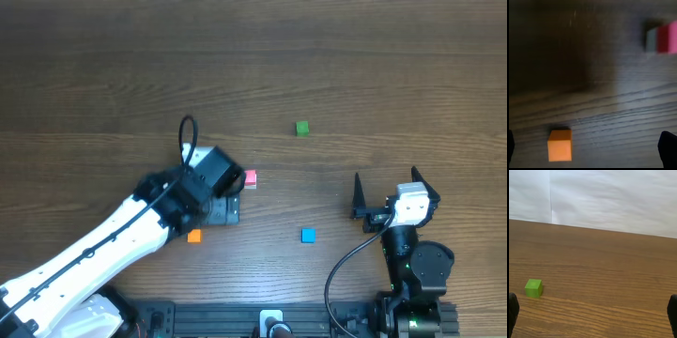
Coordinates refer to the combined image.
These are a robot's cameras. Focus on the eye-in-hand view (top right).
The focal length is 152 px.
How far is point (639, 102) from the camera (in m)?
0.19
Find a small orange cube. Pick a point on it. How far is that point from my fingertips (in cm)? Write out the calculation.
Where the fingertips would meet: at (584, 140), depth ≈ 9.6 cm
Small orange cube: at (560, 145), depth ≈ 16.6 cm
Ahead = object depth − fingertip depth = 16.6 − 9.6 = 7.0 cm
Right of the fingertips ≈ -2.7 cm
Down from the fingertips ≈ 3.1 cm
Straight-line distance = √(ahead² + right² + down²) = √(7.0² + (-2.7)² + 3.1²) = 8.1 cm
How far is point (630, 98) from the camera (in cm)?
18.6
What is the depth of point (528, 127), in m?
0.19
